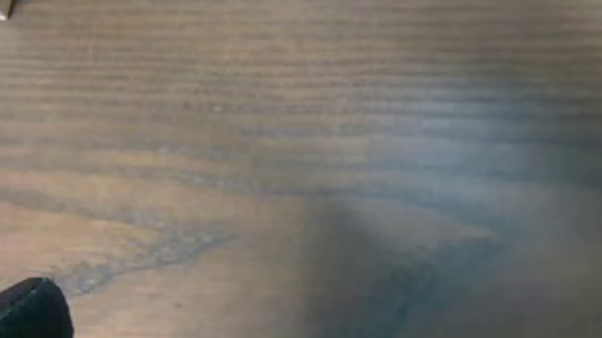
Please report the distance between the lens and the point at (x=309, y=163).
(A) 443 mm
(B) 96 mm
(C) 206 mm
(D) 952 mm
C
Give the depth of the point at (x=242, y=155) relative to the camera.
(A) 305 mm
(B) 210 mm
B
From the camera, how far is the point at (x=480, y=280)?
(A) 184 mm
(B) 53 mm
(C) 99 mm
A
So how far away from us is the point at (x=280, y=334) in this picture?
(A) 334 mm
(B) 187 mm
B
